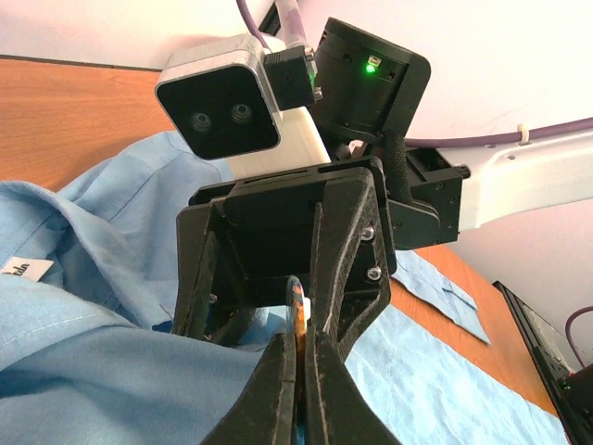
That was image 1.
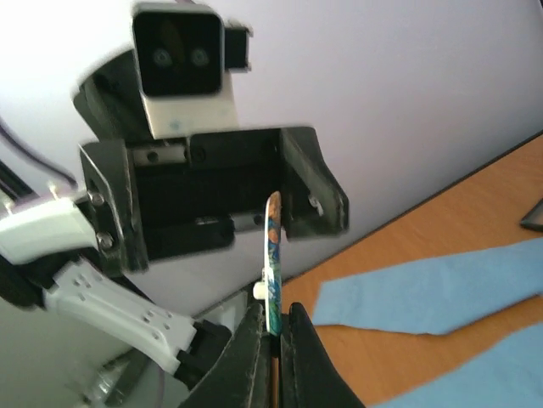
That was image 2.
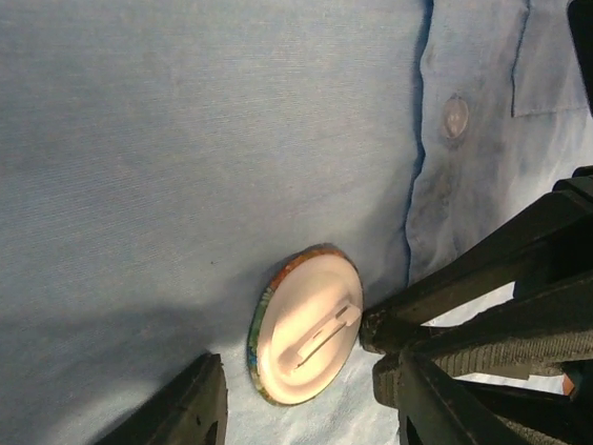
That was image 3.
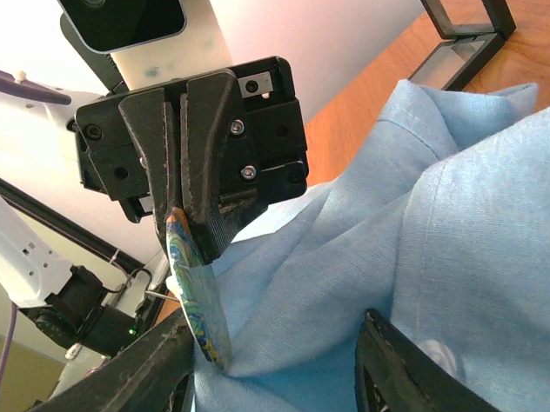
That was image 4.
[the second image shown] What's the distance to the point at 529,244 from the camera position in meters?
Around 0.43 m.
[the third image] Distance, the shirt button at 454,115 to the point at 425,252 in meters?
The distance is about 0.05 m.
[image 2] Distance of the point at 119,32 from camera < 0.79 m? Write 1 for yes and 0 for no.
1
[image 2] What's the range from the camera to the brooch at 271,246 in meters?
About 0.07 m.
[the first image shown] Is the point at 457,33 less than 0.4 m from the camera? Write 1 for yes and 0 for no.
0
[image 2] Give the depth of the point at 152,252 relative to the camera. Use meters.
I'd say 0.18 m.
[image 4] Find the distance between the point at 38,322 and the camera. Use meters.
Its depth is about 0.42 m.
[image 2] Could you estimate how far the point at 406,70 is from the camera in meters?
The depth is 0.61 m.
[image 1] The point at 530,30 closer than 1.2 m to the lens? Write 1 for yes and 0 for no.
1
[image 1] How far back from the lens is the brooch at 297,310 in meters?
Somewhere near 0.09 m.
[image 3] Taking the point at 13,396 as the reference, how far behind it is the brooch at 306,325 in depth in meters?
Close to 0.04 m.
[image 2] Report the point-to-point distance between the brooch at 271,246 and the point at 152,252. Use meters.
approx 0.13 m
